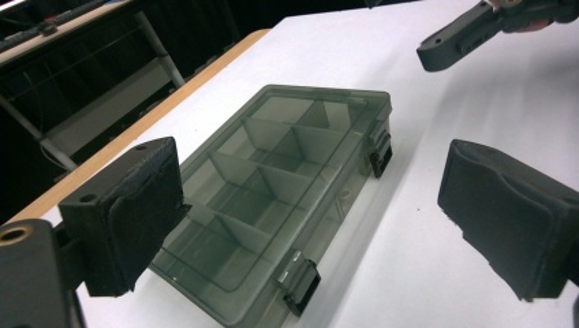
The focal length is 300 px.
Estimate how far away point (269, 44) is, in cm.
53.8
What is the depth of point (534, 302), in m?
0.149
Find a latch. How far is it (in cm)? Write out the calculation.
Location: (298, 278)
Endpoints: (285, 301), (307, 260)
Apparent span = √((307 − 285)² + (301 − 260)²) = 47 px
Real span ≈ 2.4 cm
Distance from the camera = focal length × real span / apparent span = 300 × 2.4 / 47 = 15.3 cm
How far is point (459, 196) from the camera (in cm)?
8.4
